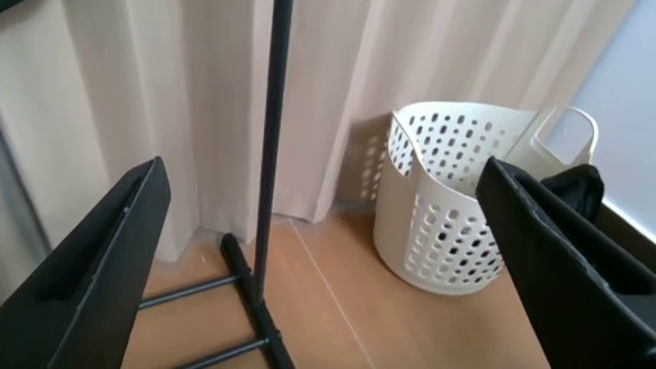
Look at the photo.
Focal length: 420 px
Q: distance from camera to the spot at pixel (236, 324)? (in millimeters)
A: 868mm.
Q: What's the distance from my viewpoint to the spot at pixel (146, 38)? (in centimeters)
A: 60.9cm.
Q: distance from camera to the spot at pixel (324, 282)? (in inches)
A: 39.0in.
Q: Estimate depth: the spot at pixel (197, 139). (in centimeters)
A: 82.4cm.
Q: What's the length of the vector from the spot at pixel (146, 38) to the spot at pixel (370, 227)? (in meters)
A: 0.745m.
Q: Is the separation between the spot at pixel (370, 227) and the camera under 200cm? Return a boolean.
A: True
